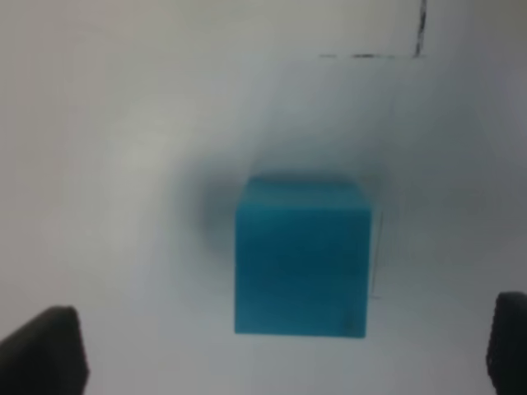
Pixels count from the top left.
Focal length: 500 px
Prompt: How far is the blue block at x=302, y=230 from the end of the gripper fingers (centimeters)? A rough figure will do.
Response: 4 cm

